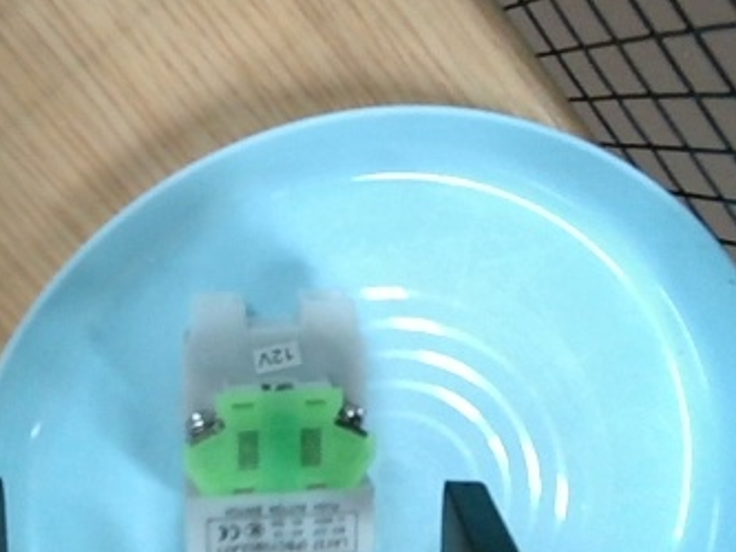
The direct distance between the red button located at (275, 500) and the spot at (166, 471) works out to 0.029 meters.
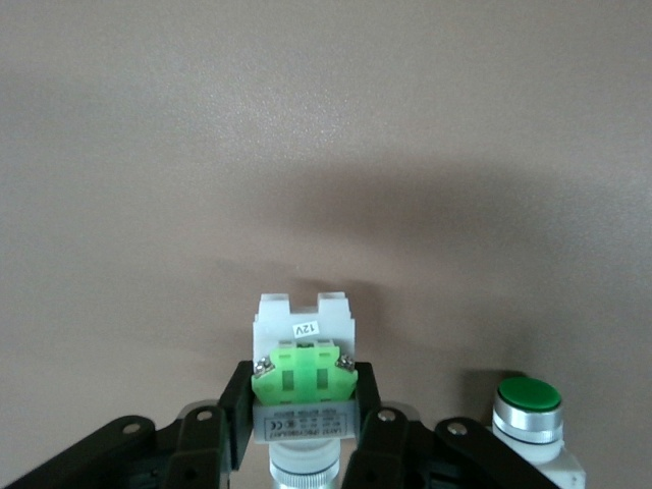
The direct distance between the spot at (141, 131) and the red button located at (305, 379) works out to 0.133 meters.
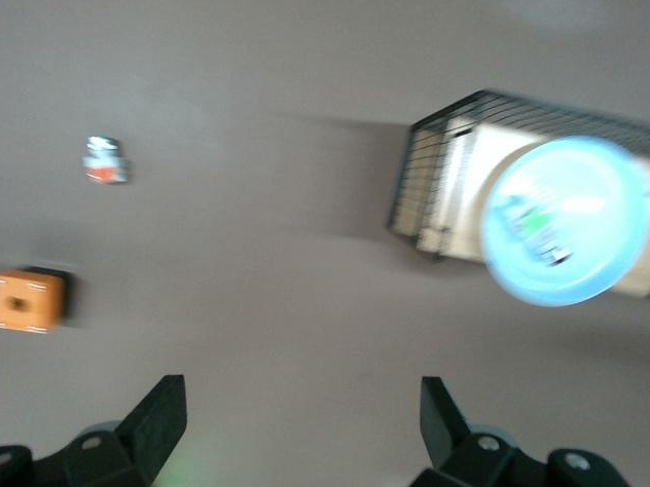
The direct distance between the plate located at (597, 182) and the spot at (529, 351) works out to 0.334 meters.
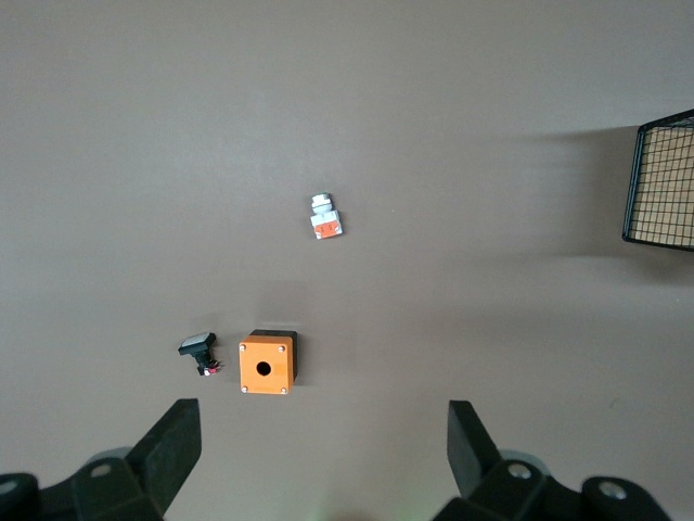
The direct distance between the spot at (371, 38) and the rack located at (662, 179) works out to 0.434 meters.
